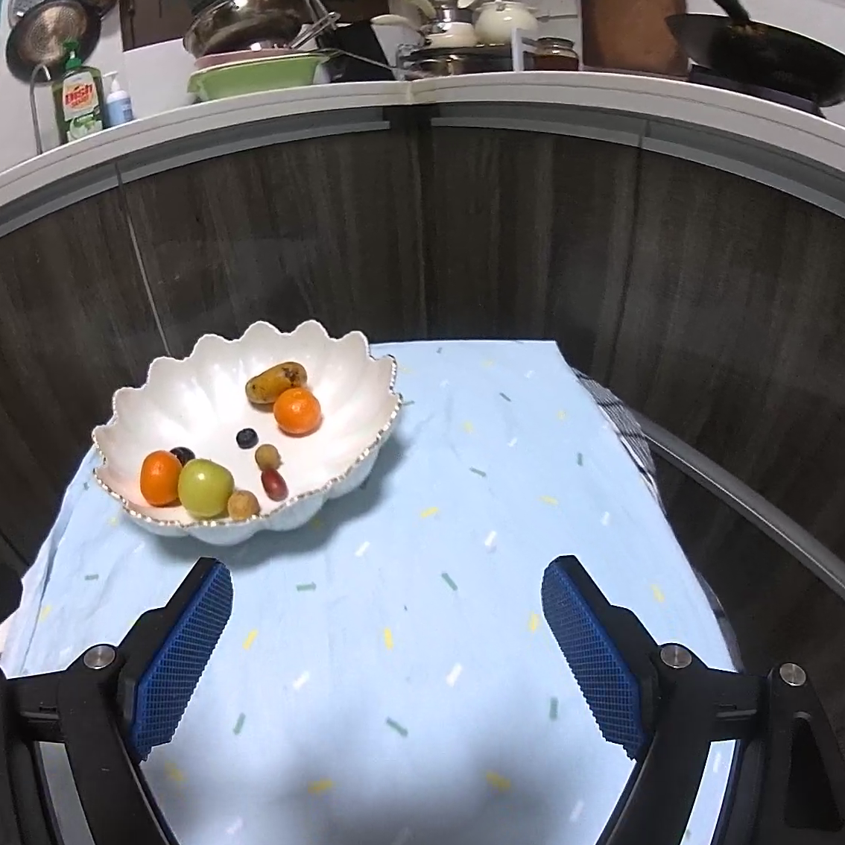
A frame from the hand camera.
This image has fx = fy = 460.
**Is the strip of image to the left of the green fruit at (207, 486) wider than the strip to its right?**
no

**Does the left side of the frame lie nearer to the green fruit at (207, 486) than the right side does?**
yes

